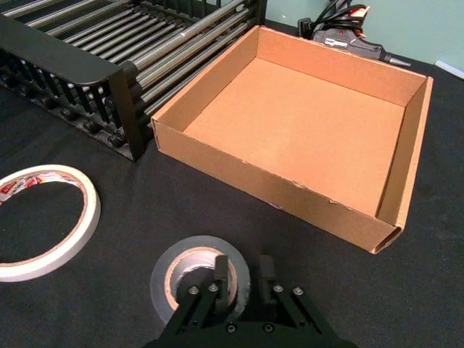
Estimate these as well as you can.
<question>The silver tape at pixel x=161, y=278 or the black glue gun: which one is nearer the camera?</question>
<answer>silver tape</answer>
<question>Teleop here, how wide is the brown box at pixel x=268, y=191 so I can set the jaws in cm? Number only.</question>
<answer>20.4</answer>
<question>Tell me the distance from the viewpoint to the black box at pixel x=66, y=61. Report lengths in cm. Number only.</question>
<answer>19.4</answer>
